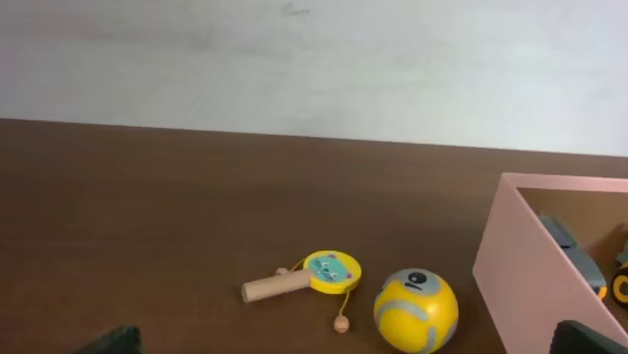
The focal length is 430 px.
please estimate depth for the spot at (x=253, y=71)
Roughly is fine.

Around 0.58 m.

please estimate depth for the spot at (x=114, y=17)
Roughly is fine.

Around 0.56 m.

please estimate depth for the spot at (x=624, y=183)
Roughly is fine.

Around 0.32 m.

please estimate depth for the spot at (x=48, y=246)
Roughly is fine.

Around 0.38 m.

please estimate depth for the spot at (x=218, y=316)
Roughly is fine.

Around 0.32 m.

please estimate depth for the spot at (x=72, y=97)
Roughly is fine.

Around 0.61 m.

